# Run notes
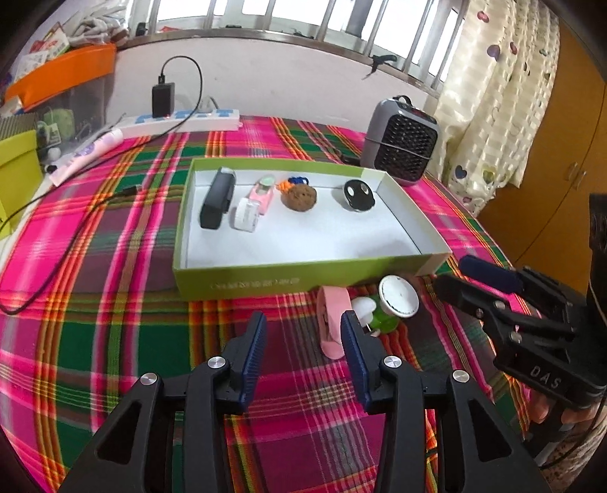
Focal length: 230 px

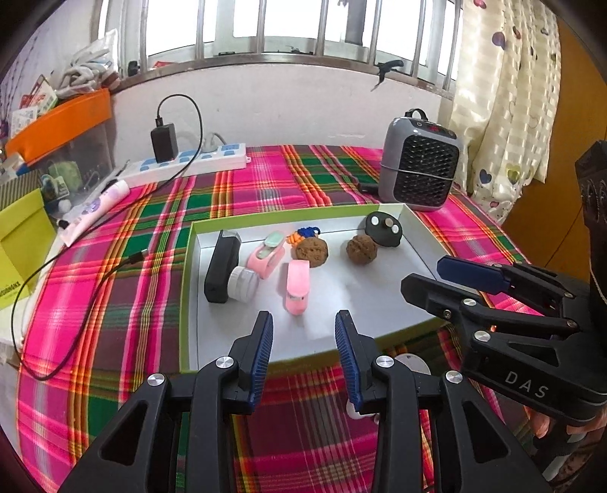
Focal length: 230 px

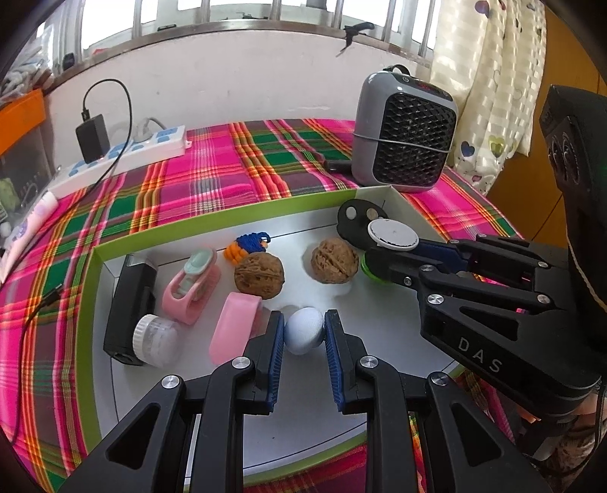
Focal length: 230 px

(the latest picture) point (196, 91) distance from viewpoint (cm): 33.6
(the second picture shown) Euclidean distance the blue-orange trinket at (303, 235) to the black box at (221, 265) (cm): 8.8
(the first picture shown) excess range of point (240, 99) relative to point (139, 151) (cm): 19.6
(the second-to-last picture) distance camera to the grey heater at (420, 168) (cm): 26.2
